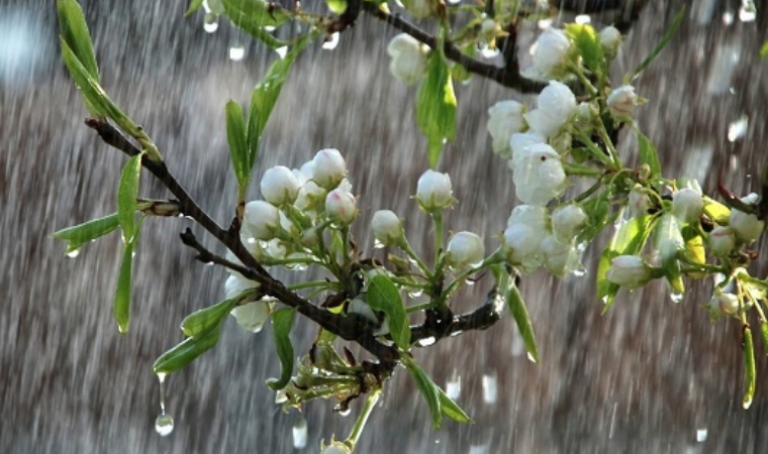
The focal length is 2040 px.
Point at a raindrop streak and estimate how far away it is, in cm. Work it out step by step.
Location: (163, 418)
Endpoints: (161, 373), (165, 436)
Apparent span = √((165 − 161)² + (436 − 373)²) = 63 px
Real span ≈ 2.6 cm
Depth = focal length × real span / apparent span = 2040 × 2.6 / 63 = 84.2 cm
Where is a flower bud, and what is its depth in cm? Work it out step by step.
Location: (539, 175)
Endpoints: (539, 143), (539, 204)
Apparent span = 204 − 143 = 61 px
Real span ≈ 2.0 cm
Depth = focal length × real span / apparent span = 2040 × 2.0 / 61 = 66.9 cm
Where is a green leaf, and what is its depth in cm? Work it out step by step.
Location: (269, 98)
Endpoints: (249, 171), (308, 33)
Apparent span = √((308 − 249)² + (171 − 33)²) = 150 px
Real span ≈ 5.2 cm
Depth = focal length × real span / apparent span = 2040 × 5.2 / 150 = 70.7 cm
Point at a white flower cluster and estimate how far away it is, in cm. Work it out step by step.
Location: (546, 238)
Endpoints: (504, 237), (582, 246)
Apparent span = √((582 − 504)² + (246 − 237)²) = 79 px
Real span ≈ 2.6 cm
Depth = focal length × real span / apparent span = 2040 × 2.6 / 79 = 67.1 cm
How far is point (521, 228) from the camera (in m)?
0.69
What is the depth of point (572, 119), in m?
0.69
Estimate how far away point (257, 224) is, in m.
0.69
